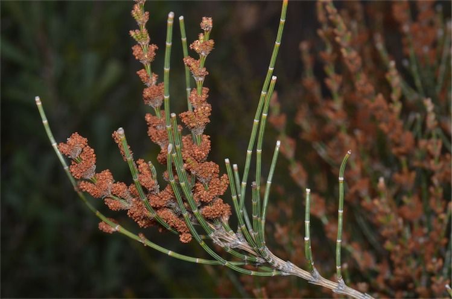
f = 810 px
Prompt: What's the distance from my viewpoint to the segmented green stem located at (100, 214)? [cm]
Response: That's 17.5cm.

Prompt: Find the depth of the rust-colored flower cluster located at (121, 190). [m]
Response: Looks like 0.168m.

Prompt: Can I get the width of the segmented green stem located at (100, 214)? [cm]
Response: Probably around 0.1cm.

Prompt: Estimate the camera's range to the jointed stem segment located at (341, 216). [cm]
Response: 16.6cm, roughly.

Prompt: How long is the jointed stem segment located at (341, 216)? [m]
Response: 0.027m or so.

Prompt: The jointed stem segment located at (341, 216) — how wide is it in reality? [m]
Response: 0.001m or so.

